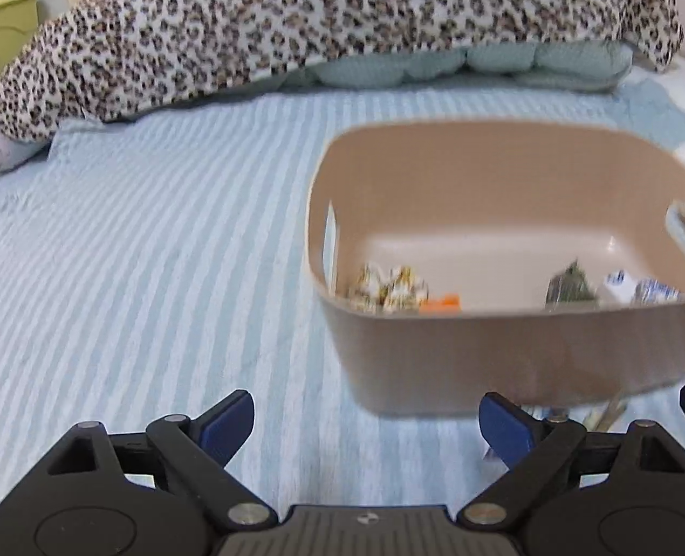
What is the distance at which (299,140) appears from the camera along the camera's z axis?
53.6cm

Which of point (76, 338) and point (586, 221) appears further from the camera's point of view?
point (586, 221)

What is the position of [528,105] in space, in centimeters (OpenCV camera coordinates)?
(31.0, -29.9, 58.7)

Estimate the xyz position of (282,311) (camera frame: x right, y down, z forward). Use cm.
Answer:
(-4.7, 2.5, 31.1)

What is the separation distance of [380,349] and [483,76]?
0.753 meters

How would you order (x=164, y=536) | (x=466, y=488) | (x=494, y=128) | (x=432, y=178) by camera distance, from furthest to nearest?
(x=432, y=178) → (x=494, y=128) → (x=466, y=488) → (x=164, y=536)

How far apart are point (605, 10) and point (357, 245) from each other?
67.8cm

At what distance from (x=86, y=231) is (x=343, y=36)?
0.502 m

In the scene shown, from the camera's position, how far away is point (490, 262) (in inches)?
13.10

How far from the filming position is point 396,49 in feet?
2.013

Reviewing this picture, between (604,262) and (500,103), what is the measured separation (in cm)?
39.8

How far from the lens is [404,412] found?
230 mm

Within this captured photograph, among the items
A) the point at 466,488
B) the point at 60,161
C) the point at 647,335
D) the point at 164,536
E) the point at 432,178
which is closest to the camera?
the point at 164,536

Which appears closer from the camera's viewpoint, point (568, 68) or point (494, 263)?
point (494, 263)

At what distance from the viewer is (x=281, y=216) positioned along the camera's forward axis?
0.403 meters

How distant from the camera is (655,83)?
56.0 centimetres

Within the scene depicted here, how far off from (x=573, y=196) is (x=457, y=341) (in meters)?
0.244

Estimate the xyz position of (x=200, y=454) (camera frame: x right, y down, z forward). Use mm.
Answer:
(-31, 38, 78)

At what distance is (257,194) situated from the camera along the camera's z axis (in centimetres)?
43.6

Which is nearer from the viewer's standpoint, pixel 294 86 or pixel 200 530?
pixel 200 530

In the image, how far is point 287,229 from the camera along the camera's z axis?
15.14 inches

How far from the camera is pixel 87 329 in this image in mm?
311

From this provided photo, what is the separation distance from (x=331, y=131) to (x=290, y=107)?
11.7 centimetres
